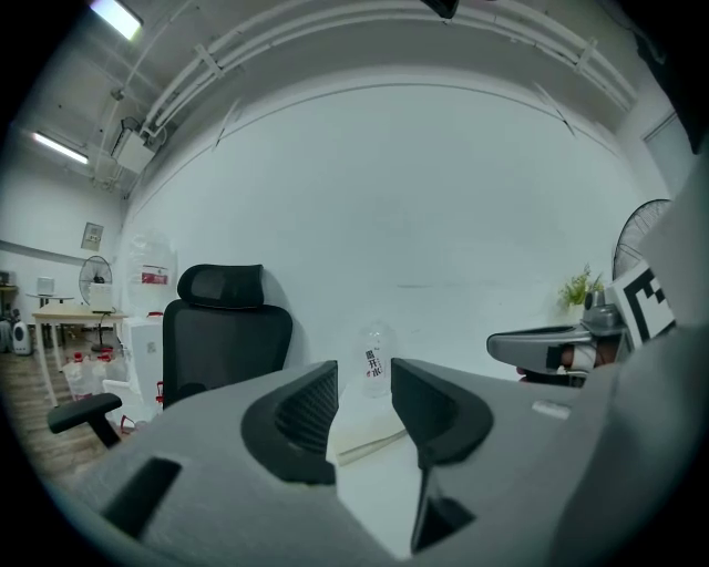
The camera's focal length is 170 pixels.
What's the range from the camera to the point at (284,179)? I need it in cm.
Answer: 60.1 cm.
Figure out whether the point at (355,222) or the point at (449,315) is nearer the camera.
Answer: The point at (449,315).
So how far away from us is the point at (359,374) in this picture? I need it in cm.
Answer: 46.4 cm.
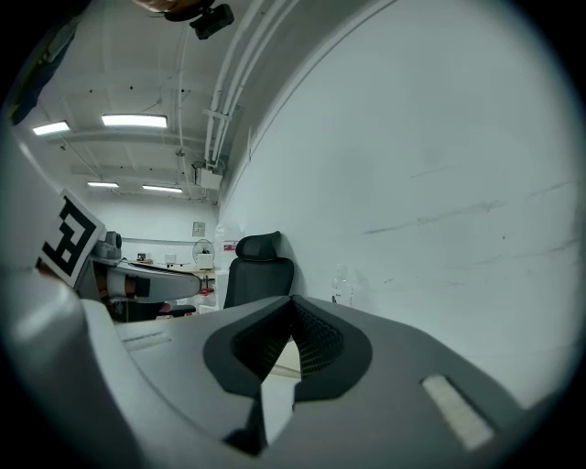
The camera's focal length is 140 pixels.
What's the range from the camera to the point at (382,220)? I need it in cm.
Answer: 32.5 cm.
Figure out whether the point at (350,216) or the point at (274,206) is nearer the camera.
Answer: The point at (350,216).
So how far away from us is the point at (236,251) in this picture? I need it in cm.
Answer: 83.1 cm.
